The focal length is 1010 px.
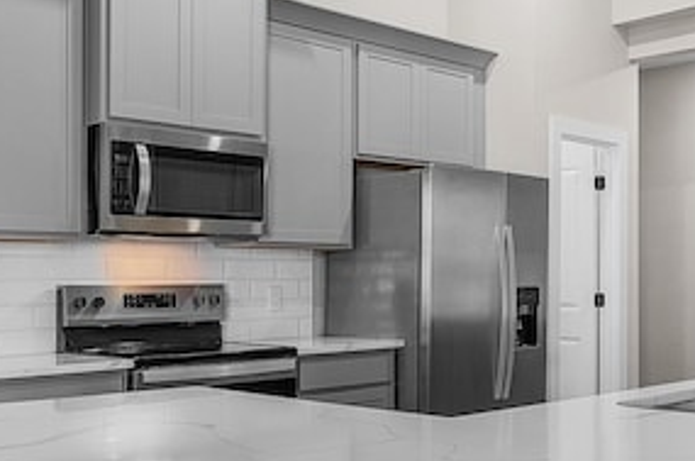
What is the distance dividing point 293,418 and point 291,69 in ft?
9.98

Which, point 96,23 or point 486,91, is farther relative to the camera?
point 486,91

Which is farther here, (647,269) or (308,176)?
(647,269)

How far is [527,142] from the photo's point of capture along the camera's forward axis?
548 centimetres

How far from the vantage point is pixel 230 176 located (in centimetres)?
432

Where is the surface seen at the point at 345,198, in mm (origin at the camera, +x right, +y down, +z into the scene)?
(-4, -148, 4900)

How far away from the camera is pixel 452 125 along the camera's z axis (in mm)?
5382

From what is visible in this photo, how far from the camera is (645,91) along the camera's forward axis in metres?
7.39

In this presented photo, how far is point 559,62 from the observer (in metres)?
5.57

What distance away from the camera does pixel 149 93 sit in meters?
4.05

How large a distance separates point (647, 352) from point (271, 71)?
3.94 metres

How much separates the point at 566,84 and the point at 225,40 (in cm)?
215

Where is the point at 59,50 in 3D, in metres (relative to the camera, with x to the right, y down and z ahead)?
(-1.04, -0.65, 3.93)

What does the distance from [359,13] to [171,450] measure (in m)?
4.19

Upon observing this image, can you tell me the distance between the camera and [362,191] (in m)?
4.99

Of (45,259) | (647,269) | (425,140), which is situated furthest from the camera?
(647,269)

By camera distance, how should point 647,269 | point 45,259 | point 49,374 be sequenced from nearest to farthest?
point 49,374 < point 45,259 < point 647,269

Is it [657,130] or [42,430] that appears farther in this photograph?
[657,130]

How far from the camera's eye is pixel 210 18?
14.0 feet

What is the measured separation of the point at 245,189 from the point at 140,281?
60 centimetres

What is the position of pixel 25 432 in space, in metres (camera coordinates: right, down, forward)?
(-0.53, 0.34, 1.75)

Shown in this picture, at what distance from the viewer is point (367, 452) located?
1510 millimetres

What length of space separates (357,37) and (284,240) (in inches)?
42.6
